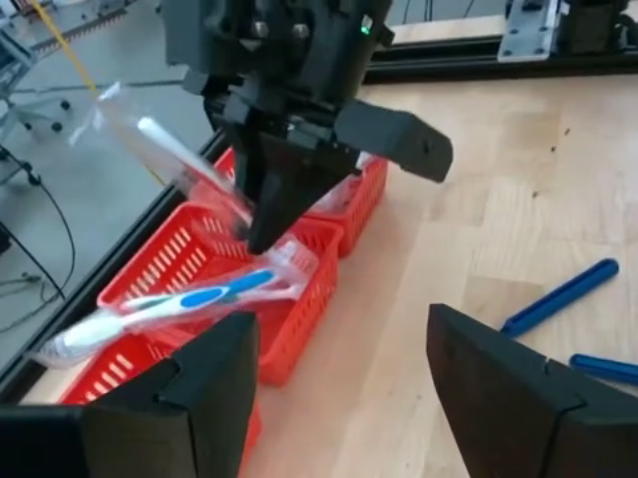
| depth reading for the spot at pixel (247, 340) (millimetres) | 87 |
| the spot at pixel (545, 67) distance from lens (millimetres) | 461 |
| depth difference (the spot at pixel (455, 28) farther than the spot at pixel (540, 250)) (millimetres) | 270 |
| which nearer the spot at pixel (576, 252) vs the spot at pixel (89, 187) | spot at pixel (576, 252) |
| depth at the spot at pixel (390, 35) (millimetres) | 243 |
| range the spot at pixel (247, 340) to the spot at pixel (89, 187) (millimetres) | 2567 |
